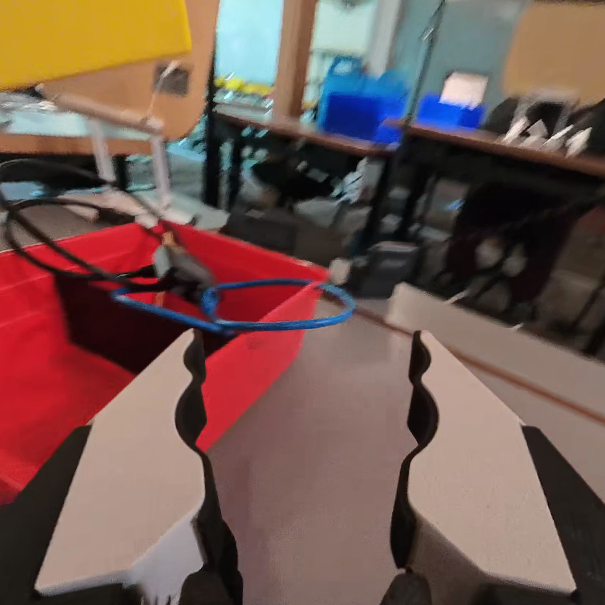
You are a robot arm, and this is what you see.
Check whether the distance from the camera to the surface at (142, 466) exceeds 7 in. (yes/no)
no
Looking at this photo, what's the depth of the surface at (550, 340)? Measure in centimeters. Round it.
That's 222 cm.
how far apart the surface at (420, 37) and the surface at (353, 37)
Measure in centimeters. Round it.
It's about 76 cm.
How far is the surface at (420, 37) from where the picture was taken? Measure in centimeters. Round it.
Roughly 376 cm from the viewpoint.
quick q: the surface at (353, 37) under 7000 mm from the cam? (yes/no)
yes
